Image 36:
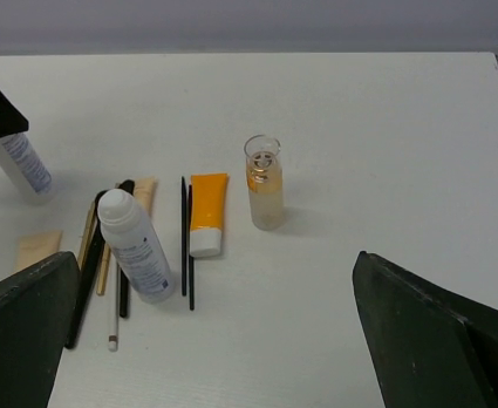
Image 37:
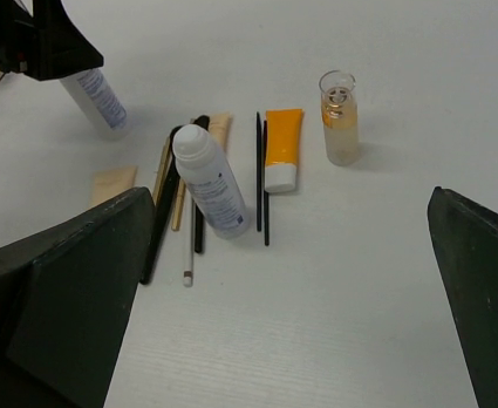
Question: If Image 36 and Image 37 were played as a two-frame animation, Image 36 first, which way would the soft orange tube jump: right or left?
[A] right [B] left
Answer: [A]

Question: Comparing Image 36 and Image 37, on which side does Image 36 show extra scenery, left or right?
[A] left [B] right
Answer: [B]

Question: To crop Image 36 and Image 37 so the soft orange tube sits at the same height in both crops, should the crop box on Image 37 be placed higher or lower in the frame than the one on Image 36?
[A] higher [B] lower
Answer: [A]

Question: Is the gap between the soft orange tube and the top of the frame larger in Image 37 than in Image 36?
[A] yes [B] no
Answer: [B]

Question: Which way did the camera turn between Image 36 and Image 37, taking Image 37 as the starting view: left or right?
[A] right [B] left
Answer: [A]

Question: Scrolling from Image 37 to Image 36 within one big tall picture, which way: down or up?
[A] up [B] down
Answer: [A]

